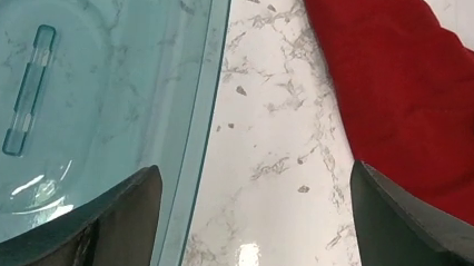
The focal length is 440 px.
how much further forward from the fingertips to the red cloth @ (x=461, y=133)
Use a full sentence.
The approach depth from the fingertips to the red cloth is about 18.2 centimetres.
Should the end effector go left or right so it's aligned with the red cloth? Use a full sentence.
For alignment with the red cloth, the direction of travel is right.
